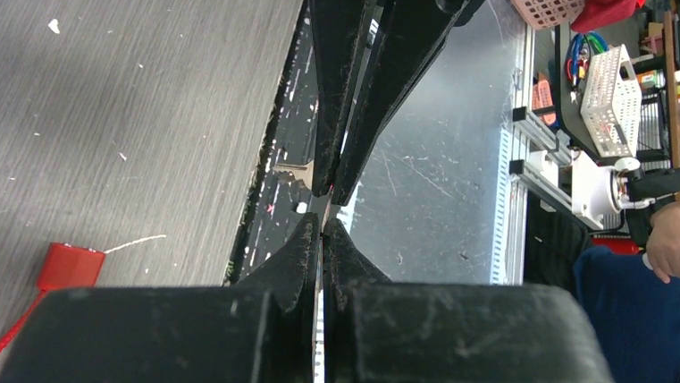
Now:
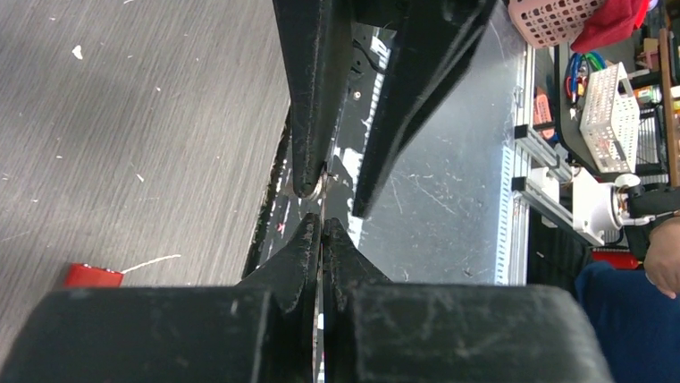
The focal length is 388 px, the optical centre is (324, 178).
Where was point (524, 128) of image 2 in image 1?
[523, 110]
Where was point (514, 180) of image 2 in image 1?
[512, 163]
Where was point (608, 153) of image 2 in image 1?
[609, 137]
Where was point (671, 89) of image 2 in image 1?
[675, 74]
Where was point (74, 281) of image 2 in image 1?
[54, 260]
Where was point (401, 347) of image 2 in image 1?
on the gripper
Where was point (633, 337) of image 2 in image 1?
[631, 321]
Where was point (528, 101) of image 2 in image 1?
[527, 83]
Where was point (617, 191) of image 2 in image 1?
[616, 175]
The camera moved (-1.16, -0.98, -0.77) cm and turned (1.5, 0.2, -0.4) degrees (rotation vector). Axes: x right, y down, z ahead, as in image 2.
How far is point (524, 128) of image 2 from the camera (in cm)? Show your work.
Same point in image 1: (523, 110)
Lens distortion: small
Corrected for the turn = (523, 110) rotated by (-1.5, -0.2, 0.4) degrees = (521, 122)
Shift in y = 122 - 128 = -6 px, too small to triangulate
Depth by eye: about 76.5 cm
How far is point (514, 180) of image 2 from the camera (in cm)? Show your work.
Same point in image 1: (512, 163)
Lens distortion: small
Corrected for the turn = (512, 163) rotated by (-1.5, -0.2, 0.4) degrees = (510, 174)
Shift in y = 174 - 180 = -6 px, too small to triangulate
Depth by eye: about 74.2 cm
